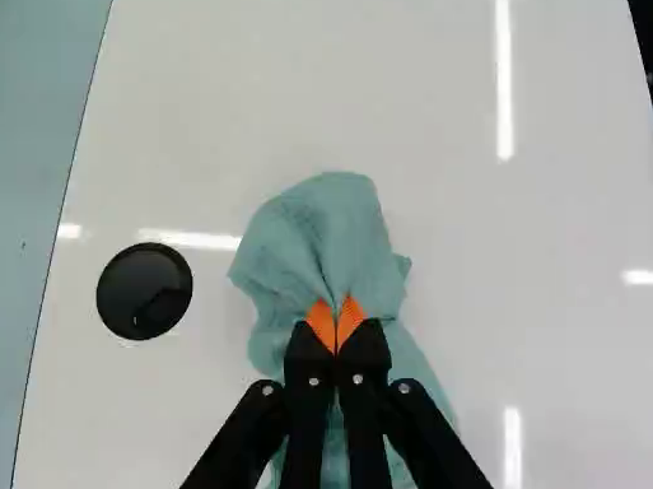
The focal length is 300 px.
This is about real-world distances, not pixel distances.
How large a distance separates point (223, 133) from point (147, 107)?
0.292 ft

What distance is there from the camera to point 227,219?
296 millimetres

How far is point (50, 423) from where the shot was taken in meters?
0.258

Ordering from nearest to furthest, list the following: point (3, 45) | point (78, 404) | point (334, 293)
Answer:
point (334, 293)
point (78, 404)
point (3, 45)

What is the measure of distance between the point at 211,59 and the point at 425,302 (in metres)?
0.337

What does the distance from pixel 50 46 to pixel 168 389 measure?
1.692 metres

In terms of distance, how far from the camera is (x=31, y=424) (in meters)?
0.258

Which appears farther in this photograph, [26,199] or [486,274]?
[26,199]

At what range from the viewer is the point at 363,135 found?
312mm

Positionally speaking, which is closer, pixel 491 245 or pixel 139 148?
pixel 491 245

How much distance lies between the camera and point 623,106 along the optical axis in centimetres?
31.0

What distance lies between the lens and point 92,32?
127.1cm

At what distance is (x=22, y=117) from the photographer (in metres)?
1.194

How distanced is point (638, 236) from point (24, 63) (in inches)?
76.87

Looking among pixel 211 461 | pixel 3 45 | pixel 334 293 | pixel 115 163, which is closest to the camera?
pixel 211 461

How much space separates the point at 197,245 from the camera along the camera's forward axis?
0.291 metres

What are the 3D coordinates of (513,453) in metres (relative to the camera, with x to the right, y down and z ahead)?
(0.156, 0.175, 0.239)

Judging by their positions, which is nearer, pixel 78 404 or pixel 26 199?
pixel 78 404

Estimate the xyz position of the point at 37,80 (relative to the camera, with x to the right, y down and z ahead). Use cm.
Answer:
(-114.8, -65.0, 122.9)

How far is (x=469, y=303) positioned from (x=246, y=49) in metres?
0.349

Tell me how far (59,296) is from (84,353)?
61mm

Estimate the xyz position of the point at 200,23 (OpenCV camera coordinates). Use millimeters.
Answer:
(-140, -246, 350)

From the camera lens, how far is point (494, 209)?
0.289 meters
